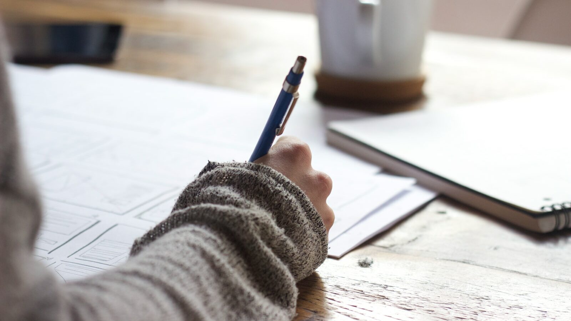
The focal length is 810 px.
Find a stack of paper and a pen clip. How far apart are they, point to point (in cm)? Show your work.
Stack of paper: pixel (161, 151), depth ≈ 66.2 cm
Pen clip: pixel (287, 115), depth ≈ 49.9 cm
Offset across the image ≈ 10.4 cm
Depth offset = 66.2 - 49.9 = 16.3 cm
Distance = √(offset across the image² + depth offset²) = √(10.4² + 16.3²) = 19.3 cm
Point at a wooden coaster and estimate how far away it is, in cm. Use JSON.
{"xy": [368, 90], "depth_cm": 79.7}
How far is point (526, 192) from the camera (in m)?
0.554
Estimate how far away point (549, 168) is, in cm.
59.6
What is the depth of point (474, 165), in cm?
60.2
